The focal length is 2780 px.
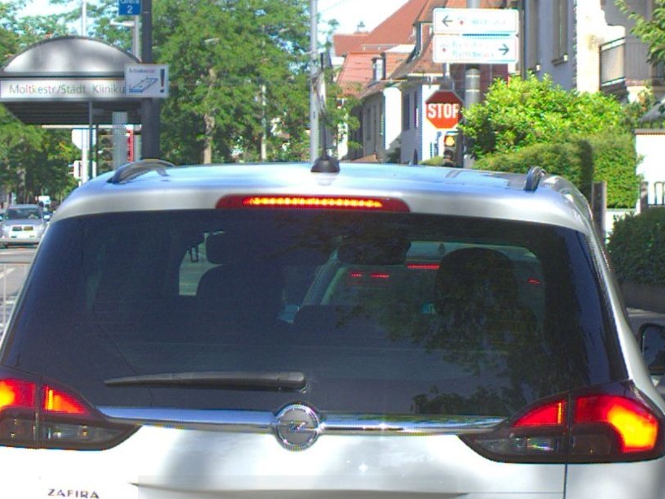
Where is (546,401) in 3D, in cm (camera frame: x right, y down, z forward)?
(48, 34, 625)

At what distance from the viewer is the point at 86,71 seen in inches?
1234

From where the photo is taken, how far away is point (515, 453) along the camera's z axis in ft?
20.4

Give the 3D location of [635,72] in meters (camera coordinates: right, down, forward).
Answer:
(7.28, -4.22, 66.97)

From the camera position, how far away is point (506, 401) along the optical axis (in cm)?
627

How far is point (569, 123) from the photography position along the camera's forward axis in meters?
57.0

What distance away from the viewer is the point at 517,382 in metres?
6.23

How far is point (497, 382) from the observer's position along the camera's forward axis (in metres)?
6.24

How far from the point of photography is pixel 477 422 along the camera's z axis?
6.29 m

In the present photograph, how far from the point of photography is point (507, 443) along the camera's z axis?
6299mm

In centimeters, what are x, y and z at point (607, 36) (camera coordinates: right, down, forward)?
(660, -506, 6700)

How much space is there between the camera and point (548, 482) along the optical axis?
245 inches
